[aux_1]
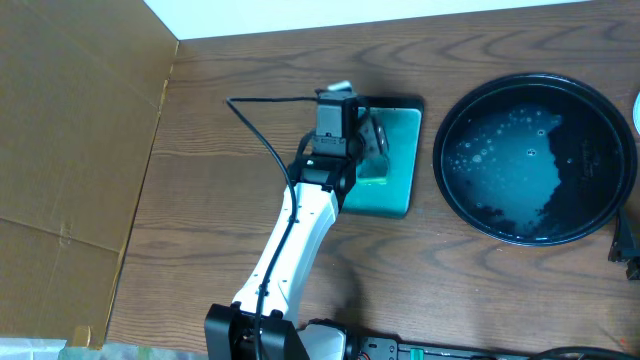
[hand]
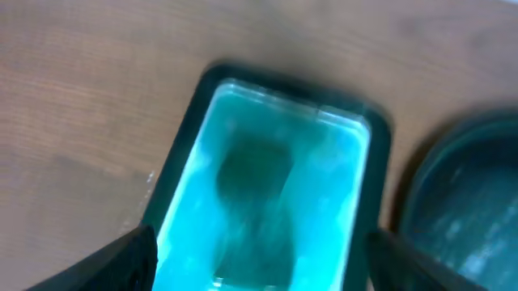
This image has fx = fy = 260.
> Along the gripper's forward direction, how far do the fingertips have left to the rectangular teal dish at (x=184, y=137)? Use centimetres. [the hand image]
15.9 centimeters
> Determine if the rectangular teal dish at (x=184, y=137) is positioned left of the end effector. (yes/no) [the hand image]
yes
